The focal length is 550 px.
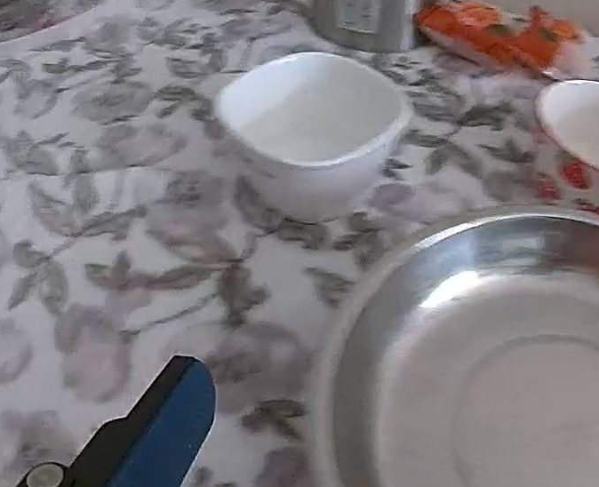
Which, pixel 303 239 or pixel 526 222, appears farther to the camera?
pixel 303 239

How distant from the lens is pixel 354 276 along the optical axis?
31.5cm

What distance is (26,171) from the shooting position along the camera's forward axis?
379 mm

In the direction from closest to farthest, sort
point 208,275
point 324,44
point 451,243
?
point 451,243 → point 208,275 → point 324,44

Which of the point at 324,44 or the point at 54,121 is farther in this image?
the point at 324,44

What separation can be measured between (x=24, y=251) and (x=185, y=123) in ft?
0.512

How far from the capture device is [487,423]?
0.738ft

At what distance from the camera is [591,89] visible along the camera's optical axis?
0.349 meters

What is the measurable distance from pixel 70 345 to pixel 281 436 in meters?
0.130

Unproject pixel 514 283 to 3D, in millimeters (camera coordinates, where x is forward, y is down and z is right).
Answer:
(265, 21, 109)

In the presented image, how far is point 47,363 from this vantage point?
0.283 meters

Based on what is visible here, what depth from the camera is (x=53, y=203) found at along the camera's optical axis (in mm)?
357

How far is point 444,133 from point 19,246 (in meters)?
0.320

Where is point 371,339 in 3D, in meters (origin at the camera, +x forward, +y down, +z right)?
(0.235, 0.042, 0.030)

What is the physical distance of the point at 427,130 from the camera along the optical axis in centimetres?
40.1

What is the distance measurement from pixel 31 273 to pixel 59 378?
79mm

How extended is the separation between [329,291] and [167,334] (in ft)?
0.311

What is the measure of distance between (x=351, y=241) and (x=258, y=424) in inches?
5.03

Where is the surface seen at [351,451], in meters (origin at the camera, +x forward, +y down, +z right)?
(0.202, 0.081, 0.017)

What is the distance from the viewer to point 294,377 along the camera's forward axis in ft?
0.908

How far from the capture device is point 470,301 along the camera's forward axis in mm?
261

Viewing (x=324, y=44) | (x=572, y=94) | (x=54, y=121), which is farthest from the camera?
(x=324, y=44)
